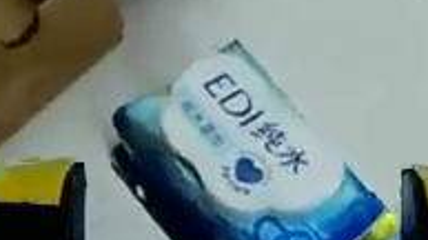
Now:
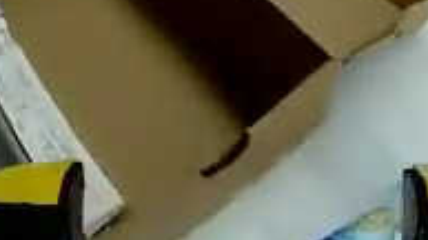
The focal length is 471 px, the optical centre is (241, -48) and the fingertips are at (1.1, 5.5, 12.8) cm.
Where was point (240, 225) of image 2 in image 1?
[72, 115]
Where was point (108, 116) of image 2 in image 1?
out of view
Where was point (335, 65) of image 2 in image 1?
out of view
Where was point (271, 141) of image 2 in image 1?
[71, 29]
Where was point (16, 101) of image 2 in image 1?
out of view
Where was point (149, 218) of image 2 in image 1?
out of view
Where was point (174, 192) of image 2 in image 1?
out of view
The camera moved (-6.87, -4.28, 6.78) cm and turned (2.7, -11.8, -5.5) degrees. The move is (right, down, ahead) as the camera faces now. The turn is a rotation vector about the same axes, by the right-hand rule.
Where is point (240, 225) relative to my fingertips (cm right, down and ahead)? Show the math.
Same point in image 1: (72, 115)
Lens distortion: too large to triangulate
Depth by eye ~ 24.2 cm
Right of the camera ~ 0.0 cm
Down from the camera ~ 15.9 cm
From the fingertips = (right, down, depth) - fingertips = (0.0, 15.9, 24.2) - (1.1, 5.5, 12.8) = (-1.1, 10.4, 11.4) cm
Would closing now pinch that exact spot? no
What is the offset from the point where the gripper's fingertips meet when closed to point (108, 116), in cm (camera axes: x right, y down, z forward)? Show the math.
Same point in image 1: out of view, so can't triangulate
Depth by eye ~ 28.6 cm
Right of the camera ~ -8.7 cm
Down from the camera ~ 10.7 cm
From the fingertips = (right, down, depth) - fingertips = (-8.7, 10.7, 28.6) - (1.1, 5.5, 12.8) = (-9.8, 5.2, 15.8) cm
Would closing now pinch that exact spot? no
